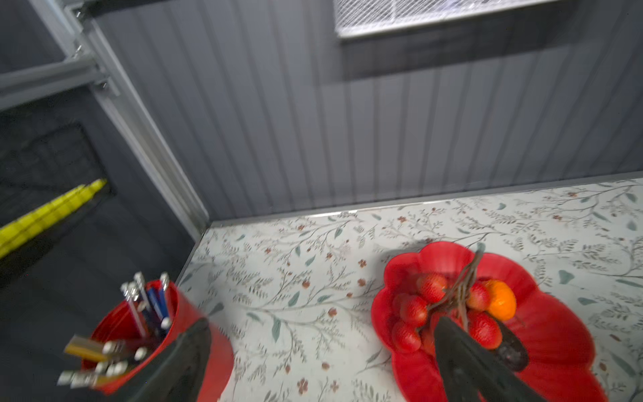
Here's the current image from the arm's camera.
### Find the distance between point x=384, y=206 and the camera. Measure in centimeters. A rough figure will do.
56cm

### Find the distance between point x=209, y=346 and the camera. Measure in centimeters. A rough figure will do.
9cm

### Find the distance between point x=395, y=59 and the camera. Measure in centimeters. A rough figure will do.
41cm

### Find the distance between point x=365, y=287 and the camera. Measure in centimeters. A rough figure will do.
41cm

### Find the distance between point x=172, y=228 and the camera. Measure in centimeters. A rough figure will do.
56cm

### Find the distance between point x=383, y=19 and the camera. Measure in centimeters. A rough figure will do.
27cm

